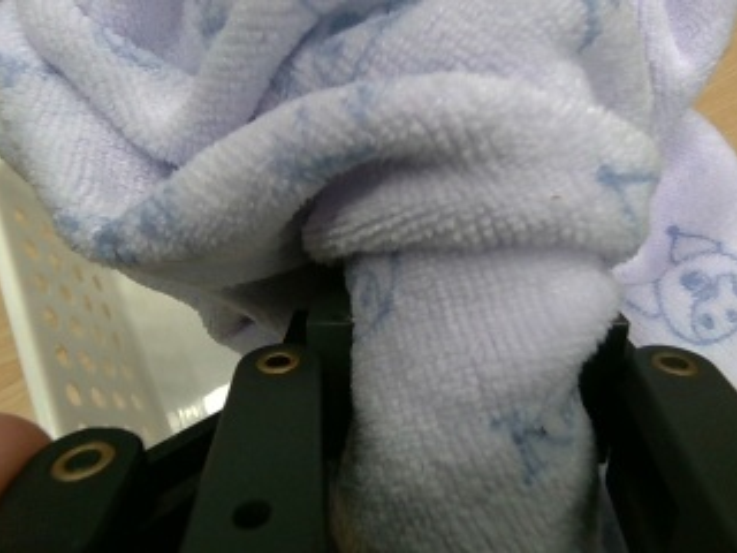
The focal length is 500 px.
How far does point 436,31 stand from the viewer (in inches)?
2.58

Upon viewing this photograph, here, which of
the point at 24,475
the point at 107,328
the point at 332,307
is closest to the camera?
the point at 24,475

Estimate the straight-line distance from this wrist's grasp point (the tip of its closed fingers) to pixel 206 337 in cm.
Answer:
17.3

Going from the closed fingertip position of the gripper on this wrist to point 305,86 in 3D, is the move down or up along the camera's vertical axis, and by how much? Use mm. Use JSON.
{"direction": "up", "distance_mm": 30}

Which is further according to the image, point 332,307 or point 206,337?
point 206,337

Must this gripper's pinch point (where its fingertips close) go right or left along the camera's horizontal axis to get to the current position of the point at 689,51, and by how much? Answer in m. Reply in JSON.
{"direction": "right", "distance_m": 0.041}

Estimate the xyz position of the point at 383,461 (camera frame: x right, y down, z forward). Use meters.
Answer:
(0.002, 0.026, 0.071)

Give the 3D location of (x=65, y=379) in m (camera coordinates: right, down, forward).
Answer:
(-0.106, 0.036, 0.180)

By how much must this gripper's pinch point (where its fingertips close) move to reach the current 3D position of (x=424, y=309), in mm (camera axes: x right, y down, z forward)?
(-8, 3, -41)

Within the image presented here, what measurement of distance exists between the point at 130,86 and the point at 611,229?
77 mm

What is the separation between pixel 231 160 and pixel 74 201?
3.0cm

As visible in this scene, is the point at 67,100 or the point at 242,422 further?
the point at 67,100

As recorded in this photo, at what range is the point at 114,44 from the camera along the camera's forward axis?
82 mm

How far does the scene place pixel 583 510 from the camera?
6.9 cm

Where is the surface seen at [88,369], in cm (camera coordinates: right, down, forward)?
(-10.9, 3.7, 20.0)

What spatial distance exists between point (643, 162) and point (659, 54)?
2.9cm

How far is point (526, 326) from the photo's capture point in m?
0.066

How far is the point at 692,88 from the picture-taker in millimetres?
86

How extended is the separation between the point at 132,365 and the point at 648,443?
0.744 ft

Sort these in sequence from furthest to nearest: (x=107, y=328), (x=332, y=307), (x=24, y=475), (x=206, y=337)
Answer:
(x=206, y=337) → (x=107, y=328) → (x=332, y=307) → (x=24, y=475)

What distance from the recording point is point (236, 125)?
8.0 cm

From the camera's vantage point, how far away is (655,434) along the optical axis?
0.063 m

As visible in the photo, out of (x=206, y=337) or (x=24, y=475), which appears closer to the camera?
(x=24, y=475)

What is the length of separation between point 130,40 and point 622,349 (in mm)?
95

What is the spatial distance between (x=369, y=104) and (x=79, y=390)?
0.562ft

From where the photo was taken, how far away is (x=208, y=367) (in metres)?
0.248

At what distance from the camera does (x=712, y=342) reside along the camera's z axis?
0.092 metres
